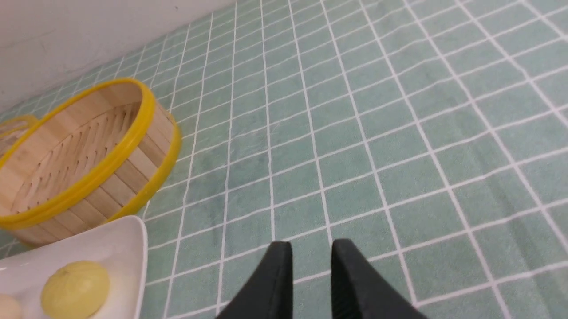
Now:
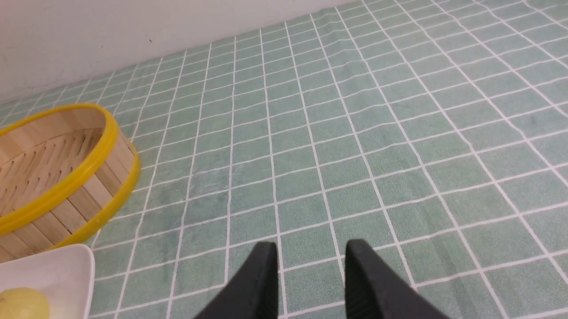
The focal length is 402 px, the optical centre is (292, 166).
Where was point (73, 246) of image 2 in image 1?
[126, 218]
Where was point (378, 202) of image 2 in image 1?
[425, 146]
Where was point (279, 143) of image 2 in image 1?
[315, 97]
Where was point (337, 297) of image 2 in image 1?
[386, 248]
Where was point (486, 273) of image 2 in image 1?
[548, 210]
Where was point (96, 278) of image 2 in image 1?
[150, 247]
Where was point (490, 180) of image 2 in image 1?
[549, 108]
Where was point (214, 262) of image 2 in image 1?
[260, 223]
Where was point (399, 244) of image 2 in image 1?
[450, 189]
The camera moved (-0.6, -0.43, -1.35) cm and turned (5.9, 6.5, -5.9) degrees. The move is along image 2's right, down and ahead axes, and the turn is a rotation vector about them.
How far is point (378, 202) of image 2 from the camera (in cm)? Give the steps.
Same point in image 1: (425, 146)
Lens distortion: small
Without the rotation = (425, 146) rotated by (-5.9, -6.5, 5.9) degrees = (375, 198)
Parallax in y = 198 - 202 = -4 px, too small to triangulate
Depth by eye ≈ 36.1 cm
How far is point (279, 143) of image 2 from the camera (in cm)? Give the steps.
Same point in image 1: (315, 97)
Lens distortion: small
Without the rotation = (315, 97) rotated by (-5.9, -6.5, 5.9) degrees = (274, 139)
Parallax in x = 274 - 279 = -5 px, too small to triangulate
Depth by eye ≈ 46.7 cm
